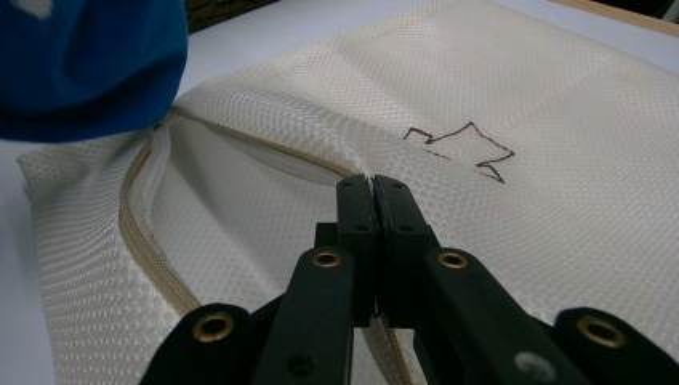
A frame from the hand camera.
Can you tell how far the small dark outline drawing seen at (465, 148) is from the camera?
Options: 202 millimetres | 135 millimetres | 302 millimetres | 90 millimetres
202 millimetres

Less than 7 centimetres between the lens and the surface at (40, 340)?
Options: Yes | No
No

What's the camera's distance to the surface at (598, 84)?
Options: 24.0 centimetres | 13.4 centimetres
24.0 centimetres

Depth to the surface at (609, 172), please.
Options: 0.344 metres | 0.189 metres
0.189 metres

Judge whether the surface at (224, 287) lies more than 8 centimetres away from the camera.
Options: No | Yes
Yes

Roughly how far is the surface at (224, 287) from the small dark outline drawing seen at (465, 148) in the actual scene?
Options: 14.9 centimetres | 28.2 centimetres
14.9 centimetres

